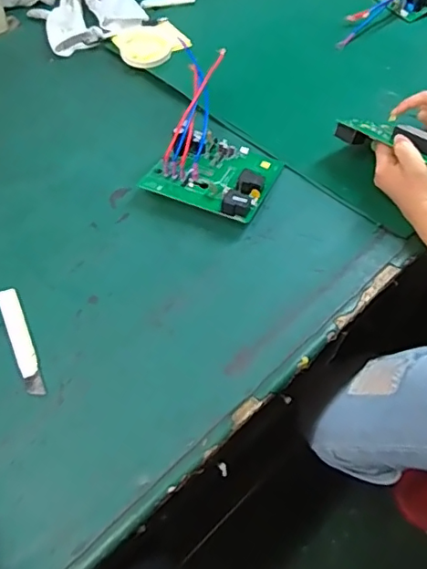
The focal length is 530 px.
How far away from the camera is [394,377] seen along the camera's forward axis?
0.733 m

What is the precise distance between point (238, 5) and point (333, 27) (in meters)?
0.186

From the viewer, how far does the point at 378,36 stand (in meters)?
0.881

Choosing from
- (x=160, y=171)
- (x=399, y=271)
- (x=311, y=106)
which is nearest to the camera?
(x=399, y=271)

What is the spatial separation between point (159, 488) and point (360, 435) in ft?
1.048

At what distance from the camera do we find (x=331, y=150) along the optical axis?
2.455 feet

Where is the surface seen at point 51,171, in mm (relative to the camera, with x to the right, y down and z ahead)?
(-228, -159, 733)

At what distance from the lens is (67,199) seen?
70.8cm

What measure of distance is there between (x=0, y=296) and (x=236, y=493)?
58.7 centimetres

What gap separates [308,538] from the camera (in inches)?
43.79

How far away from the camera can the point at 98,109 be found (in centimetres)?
80.3

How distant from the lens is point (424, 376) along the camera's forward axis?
72.4 centimetres

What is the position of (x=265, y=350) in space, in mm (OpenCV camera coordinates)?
(56, 70, 583)

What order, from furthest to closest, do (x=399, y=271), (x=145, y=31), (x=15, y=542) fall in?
1. (x=145, y=31)
2. (x=399, y=271)
3. (x=15, y=542)

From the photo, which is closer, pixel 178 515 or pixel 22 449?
pixel 22 449

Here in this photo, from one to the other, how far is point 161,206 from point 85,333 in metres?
0.199

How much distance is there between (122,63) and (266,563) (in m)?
0.951

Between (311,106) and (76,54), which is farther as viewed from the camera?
(76,54)

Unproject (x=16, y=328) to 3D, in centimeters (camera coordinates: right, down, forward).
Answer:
(-22.3, 4.9, 60.5)

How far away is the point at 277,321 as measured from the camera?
0.603 m

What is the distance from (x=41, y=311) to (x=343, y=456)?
451 mm

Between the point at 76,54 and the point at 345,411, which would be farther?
the point at 76,54

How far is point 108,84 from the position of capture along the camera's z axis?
0.842m
